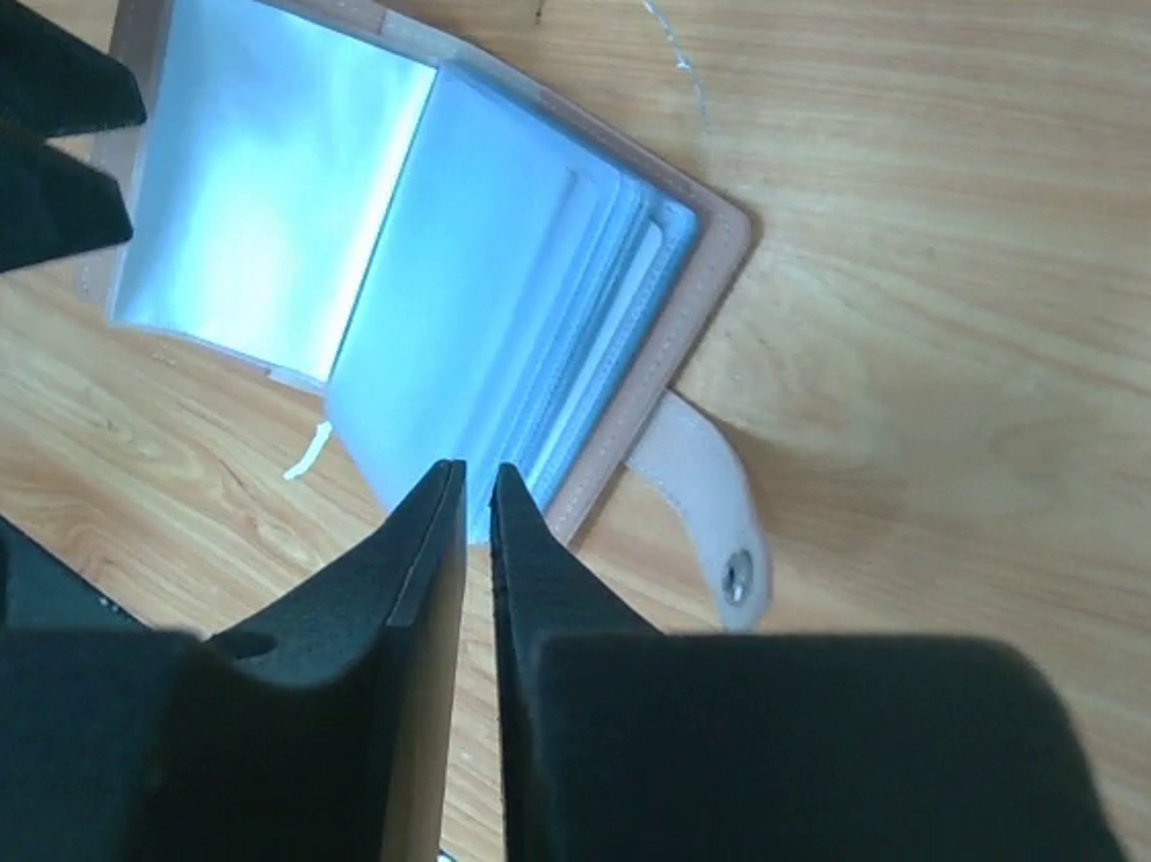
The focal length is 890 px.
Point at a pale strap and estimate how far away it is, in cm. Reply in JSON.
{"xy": [682, 456], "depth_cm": 19.3}
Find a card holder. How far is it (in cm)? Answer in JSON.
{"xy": [591, 415], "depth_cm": 19.9}
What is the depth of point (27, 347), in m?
0.373
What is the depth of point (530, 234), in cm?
19.6
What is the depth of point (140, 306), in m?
0.233
